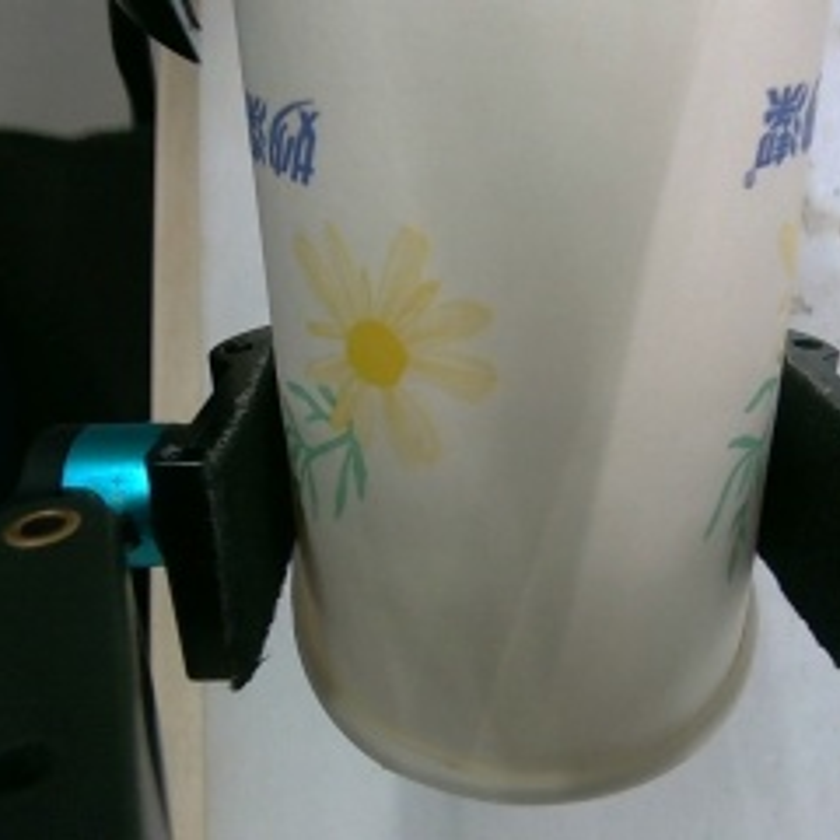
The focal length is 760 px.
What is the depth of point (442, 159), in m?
0.07
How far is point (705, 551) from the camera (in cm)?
8.6
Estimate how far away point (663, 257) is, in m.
0.07
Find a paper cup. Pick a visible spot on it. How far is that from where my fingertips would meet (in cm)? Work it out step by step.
Where the fingertips would meet: at (514, 477), depth ≈ 11.2 cm
Paper cup: at (530, 159), depth ≈ 6.5 cm
Forward = object depth - fingertip depth = 6.5 - 11.2 = -4.7 cm
Right of the fingertips ≈ -0.2 cm
Down from the fingertips ≈ -3.1 cm
Distance = sqrt(forward^2 + right^2 + down^2) = sqrt((-4.7)^2 + (-0.2)^2 + (-3.1)^2) = 5.6 cm
